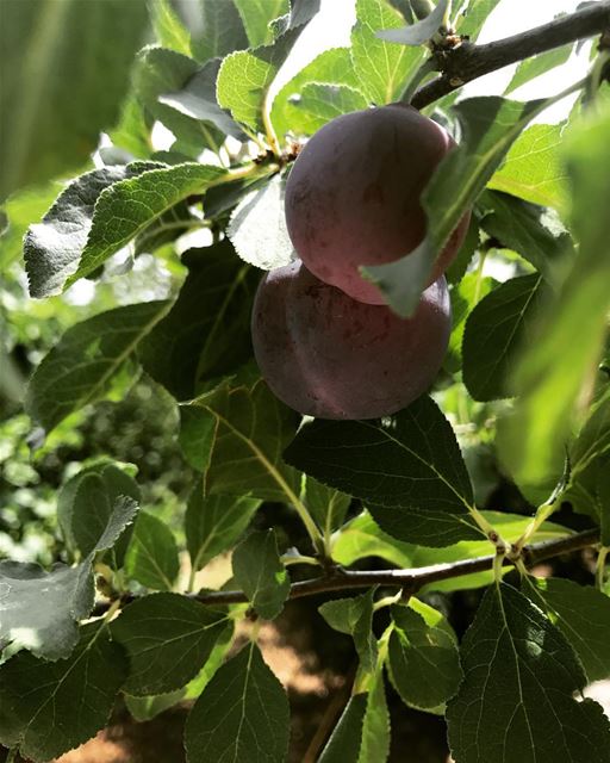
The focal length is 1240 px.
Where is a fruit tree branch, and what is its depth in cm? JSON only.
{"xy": [397, 578], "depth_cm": 35.4}
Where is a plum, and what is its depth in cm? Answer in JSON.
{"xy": [344, 345], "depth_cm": 29.7}
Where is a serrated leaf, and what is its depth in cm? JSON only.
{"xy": [449, 196], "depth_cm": 22.2}
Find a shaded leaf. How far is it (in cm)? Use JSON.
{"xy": [387, 459], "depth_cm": 33.2}
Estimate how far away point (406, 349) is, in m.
0.296
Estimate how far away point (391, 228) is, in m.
0.255
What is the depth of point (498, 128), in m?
0.234
